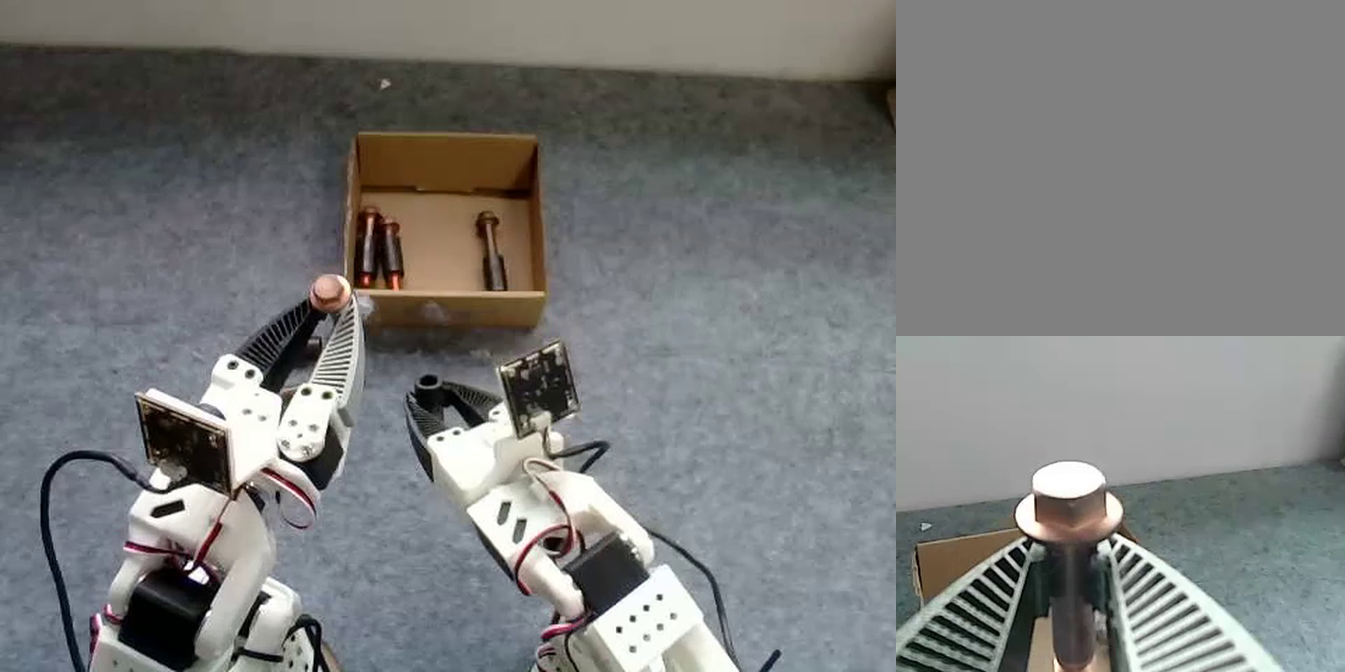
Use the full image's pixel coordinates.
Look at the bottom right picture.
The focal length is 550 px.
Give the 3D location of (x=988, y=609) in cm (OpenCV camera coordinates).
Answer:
(-2.5, 1.9, 10.3)

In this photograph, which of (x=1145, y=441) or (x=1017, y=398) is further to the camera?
(x=1145, y=441)

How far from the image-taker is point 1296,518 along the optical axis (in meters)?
0.565

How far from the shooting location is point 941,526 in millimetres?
485

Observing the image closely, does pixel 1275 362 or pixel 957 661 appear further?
pixel 1275 362

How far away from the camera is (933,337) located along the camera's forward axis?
0.439 meters

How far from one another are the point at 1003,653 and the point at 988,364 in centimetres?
41.3

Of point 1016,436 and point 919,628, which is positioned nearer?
point 919,628

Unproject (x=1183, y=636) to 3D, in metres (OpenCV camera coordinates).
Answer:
(0.010, 0.022, 0.096)

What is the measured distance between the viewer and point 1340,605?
0.450 meters

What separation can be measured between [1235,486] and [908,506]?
34.0 cm

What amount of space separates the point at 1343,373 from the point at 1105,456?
0.296m

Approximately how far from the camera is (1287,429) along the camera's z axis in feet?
2.116

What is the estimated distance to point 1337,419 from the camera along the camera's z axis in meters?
0.670

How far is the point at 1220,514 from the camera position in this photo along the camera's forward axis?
0.553 m

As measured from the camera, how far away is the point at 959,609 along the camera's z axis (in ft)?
0.336

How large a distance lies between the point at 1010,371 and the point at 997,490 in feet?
0.391
